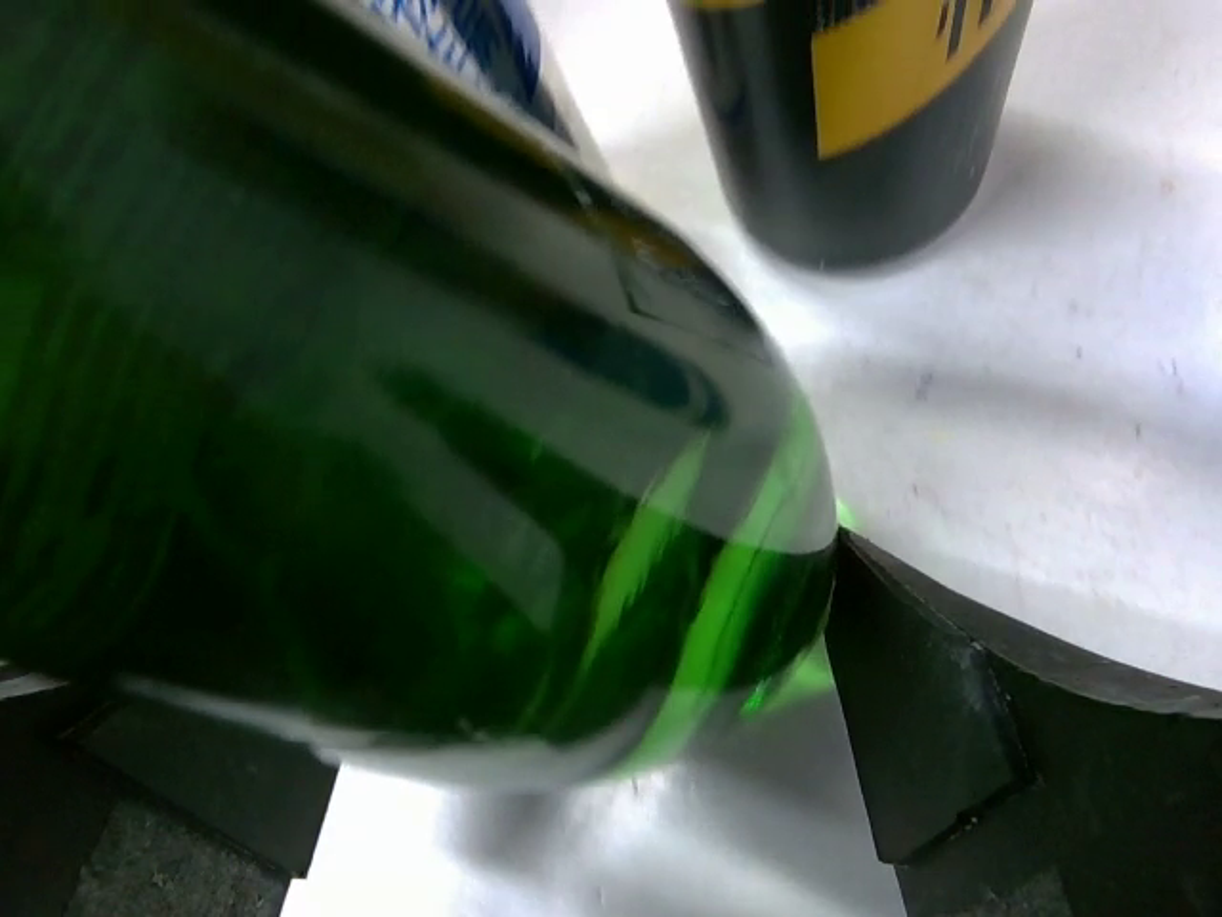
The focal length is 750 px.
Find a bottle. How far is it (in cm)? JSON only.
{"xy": [850, 113], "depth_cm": 11.2}
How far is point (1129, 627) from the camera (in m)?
0.135
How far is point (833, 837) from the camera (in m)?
0.140
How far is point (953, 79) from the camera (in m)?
0.110
